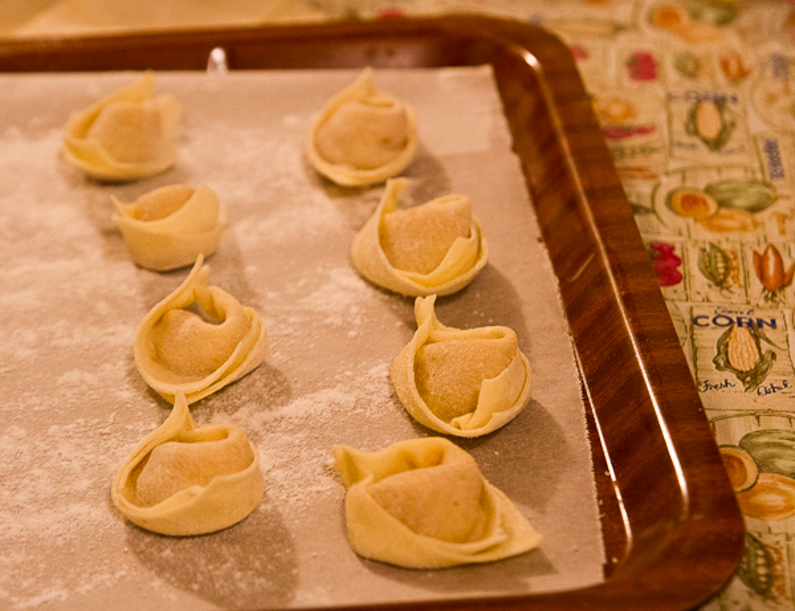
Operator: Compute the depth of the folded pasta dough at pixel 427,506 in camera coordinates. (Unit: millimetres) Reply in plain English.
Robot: In camera coordinates, the folded pasta dough at pixel 427,506 has a depth of 276mm.
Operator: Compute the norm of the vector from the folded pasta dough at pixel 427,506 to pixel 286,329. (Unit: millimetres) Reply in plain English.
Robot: The vector from the folded pasta dough at pixel 427,506 to pixel 286,329 has a length of 86mm.
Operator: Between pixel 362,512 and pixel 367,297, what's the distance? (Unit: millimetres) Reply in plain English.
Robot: The direct distance between pixel 362,512 and pixel 367,297 works out to 90mm.
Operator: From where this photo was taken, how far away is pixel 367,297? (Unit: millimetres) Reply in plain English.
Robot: The estimated depth of pixel 367,297 from the camera is 348mm.
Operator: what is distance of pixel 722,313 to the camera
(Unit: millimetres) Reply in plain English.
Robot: Pixel 722,313 lies at roughly 340mm from the camera.
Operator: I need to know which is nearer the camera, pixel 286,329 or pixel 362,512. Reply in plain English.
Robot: Between pixel 286,329 and pixel 362,512, the one that comes first in depth is pixel 362,512.
